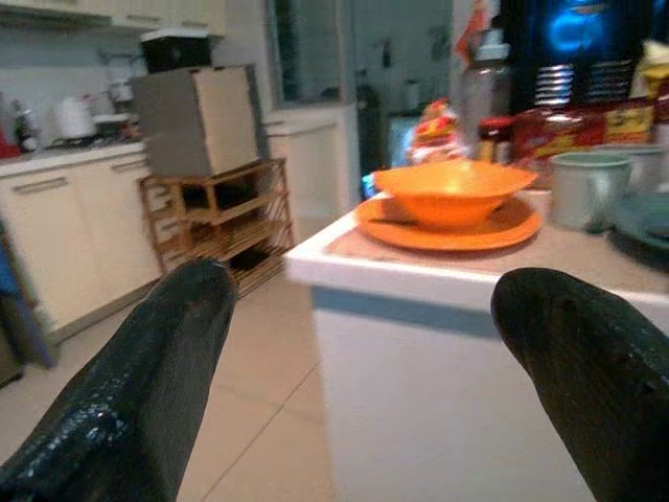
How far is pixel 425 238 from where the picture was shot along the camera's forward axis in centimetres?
47.5

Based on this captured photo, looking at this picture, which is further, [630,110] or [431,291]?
[630,110]

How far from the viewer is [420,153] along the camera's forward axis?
71.0cm

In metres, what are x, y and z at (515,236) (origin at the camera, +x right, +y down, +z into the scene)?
(0.194, -0.011, 0.457)

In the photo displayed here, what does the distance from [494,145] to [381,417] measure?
1.574 feet

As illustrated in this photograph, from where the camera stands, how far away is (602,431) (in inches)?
2.69

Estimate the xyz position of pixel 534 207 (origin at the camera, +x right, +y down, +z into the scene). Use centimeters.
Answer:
(26.9, -5.3, 57.3)

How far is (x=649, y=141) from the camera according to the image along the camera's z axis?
0.59 m

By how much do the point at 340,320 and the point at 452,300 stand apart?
0.14 m

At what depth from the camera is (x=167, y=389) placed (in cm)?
6.6

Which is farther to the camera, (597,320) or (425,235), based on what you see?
(425,235)

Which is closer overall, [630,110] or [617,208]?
[617,208]

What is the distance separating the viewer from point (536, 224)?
0.48 m

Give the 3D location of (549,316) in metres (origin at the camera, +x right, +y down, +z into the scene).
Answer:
(0.041, 0.013, 0.081)

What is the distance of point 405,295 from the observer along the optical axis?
0.43m

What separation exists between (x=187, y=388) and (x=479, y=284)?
13.98 inches

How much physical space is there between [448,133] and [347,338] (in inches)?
15.49

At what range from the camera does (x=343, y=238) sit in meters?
0.52

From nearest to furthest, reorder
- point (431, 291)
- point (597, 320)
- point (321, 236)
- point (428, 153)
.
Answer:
point (597, 320) → point (431, 291) → point (321, 236) → point (428, 153)

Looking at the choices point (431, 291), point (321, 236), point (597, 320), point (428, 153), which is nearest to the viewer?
point (597, 320)

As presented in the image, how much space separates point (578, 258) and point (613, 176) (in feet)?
0.36

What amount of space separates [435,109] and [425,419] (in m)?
0.48

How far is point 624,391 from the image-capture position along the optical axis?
6.3 cm
